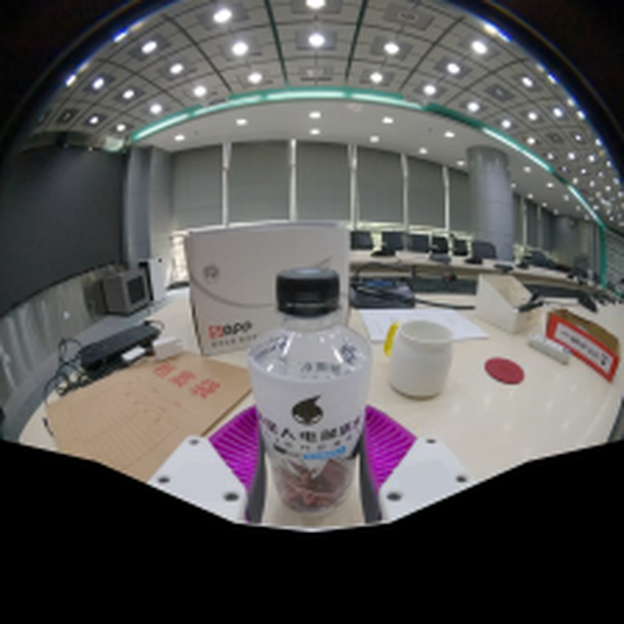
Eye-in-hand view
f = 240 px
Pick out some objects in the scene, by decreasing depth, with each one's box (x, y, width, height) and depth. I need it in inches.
- black office chair: [454, 240, 14, 16], 216.4 in
- black office chair: [432, 237, 16, 17], 208.8 in
- black office chair: [407, 234, 25, 20], 200.1 in
- black office chair: [351, 231, 22, 20], 195.1 in
- black office chair: [382, 231, 22, 20], 195.0 in
- white box: [139, 259, 28, 45], 133.2 in
- black office chair: [471, 240, 25, 19], 119.6 in
- white paper sheet: [359, 309, 129, 34], 22.6 in
- white box: [476, 276, 64, 58], 19.4 in
- white box: [184, 223, 164, 134], 15.5 in
- red round coaster: [485, 359, 39, 25], 12.5 in
- white mug: [384, 320, 67, 78], 10.9 in

